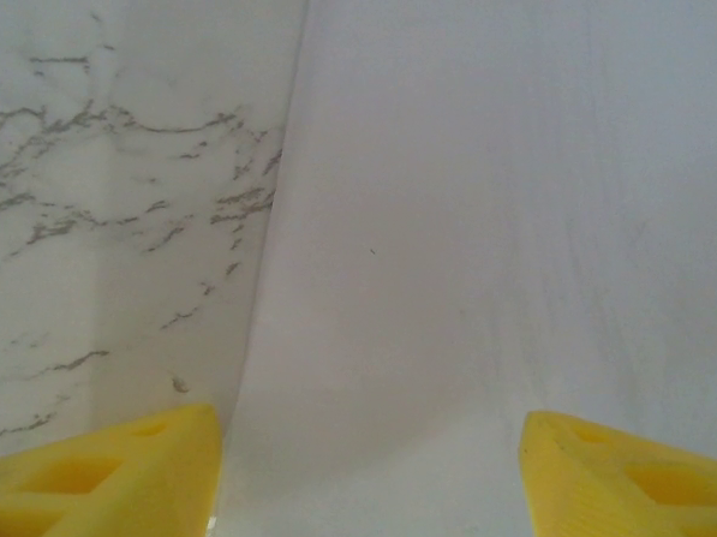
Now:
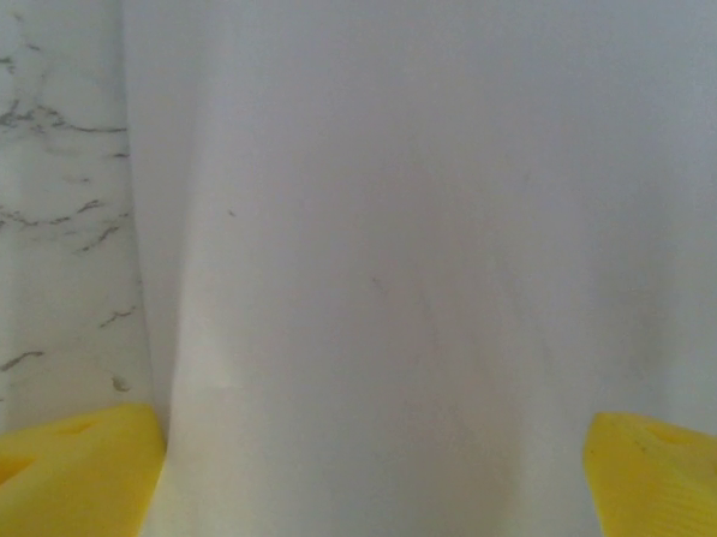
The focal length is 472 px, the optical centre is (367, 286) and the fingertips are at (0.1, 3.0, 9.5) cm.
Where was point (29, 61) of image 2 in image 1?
[103, 61]
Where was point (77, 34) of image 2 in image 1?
[150, 33]
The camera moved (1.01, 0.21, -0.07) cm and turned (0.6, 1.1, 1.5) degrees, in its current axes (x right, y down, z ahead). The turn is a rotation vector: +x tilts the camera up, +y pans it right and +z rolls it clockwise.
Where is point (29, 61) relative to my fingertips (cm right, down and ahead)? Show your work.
Same point in image 1: (103, 61)
Lens distortion: small
With the camera's turn undone = (103, 61) rotated by (-0.6, -1.1, -1.5) degrees = (86, 72)
Parallax in x = 86 - 29 = 57 px
Pixels from centre = 86 - 367 = -281 px
Depth = (focal length × move right - pixels from centre × move ahead) / parallax = (472 × 1.01 - (-281) × (-0.07)) / 57 = (476.72 - 19.67) / 57 = 457.05 / 57 = 8.0 cm
Right of the camera = (x - centre x) × depth / focal length = (29 - 367) × 8.0 / 472 = -5.7 cm
Down from the camera = (y - centre y) × depth / focal length = (61 - 286) × 8.0 / 472 = -3.8 cm
Offset = (right, down, depth) - fingertips = (-5.7, -3.8, 8.0) - (0.1, 3.0, 9.5) = (-5.8, -6.8, -1.5) cm
Is that point where the fingertips would close? no
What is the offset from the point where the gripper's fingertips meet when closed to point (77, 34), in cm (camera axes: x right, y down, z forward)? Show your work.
Same point in image 1: (150, 33)
Lens distortion: small
With the camera's turn undone = (150, 33) rotated by (-0.6, -1.1, -1.5) degrees = (134, 43)
Parallax in x = 134 - 77 = 57 px
Pixels from centre = 134 - 367 = -233 px
Depth = (focal length × move right - pixels from centre × move ahead) / parallax = (472 × 1.01 - (-233) × (-0.07)) / 57 = (476.72 - 16.31) / 57 = 460.41 / 57 = 8.1 cm
Right of the camera = (x - centre x) × depth / focal length = (77 - 367) × 8.1 / 472 = -5.0 cm
Down from the camera = (y - centre y) × depth / focal length = (34 - 286) × 8.1 / 472 = -4.3 cm
Offset = (right, down, depth) - fingertips = (-5.0, -4.3, 8.1) - (0.1, 3.0, 9.5) = (-5.1, -7.3, -1.4) cm
Is that point where the fingertips would close? no
